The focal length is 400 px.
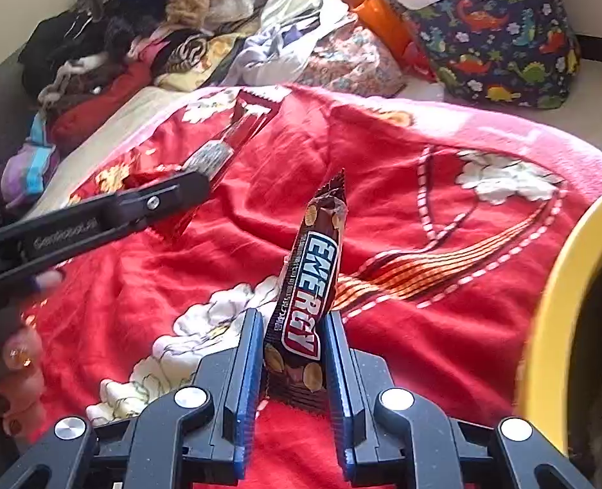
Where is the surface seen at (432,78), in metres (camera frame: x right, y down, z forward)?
(0.518, -0.640, 1.381)

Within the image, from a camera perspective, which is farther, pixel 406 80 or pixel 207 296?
pixel 406 80

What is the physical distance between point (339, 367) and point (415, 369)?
0.12 meters

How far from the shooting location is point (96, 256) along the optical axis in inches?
17.73

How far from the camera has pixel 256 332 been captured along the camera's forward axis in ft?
0.36

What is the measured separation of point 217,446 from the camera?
0.07 meters

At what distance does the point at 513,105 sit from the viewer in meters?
1.03

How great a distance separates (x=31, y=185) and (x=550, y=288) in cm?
134.1

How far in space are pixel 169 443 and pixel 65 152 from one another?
159.0cm

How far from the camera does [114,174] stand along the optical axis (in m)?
0.63

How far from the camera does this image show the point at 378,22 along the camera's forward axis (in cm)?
137.1

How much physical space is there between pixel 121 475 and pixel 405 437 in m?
0.06

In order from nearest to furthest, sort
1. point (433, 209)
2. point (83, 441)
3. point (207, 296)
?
point (83, 441)
point (433, 209)
point (207, 296)

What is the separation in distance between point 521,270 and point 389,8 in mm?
1580

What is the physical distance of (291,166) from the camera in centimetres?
36.5

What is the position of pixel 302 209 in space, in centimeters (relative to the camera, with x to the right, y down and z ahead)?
(0.1, -3.0, 34.5)

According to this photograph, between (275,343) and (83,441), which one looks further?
(275,343)

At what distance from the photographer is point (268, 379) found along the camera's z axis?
11.4 centimetres

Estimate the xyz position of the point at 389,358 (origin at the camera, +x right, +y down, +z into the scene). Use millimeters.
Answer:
(47, 62, 203)

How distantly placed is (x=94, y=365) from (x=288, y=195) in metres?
0.23

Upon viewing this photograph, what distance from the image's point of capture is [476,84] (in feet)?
3.49

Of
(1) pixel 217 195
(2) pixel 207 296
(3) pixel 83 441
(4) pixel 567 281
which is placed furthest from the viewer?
(1) pixel 217 195
